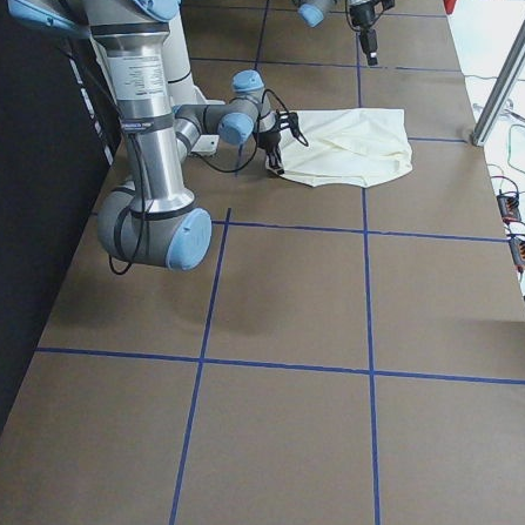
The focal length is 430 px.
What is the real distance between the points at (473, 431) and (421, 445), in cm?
12.2
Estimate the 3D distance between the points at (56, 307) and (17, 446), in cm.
32.8
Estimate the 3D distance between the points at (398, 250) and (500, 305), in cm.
28.9
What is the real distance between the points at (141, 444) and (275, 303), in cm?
43.2
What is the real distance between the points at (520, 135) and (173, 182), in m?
1.422
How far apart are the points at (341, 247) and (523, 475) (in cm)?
65.1
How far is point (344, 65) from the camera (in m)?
1.707
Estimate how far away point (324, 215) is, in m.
1.272
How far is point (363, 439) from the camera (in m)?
0.925
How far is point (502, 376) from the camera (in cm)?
100.2
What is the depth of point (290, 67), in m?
1.696
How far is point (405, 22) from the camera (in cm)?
188.8
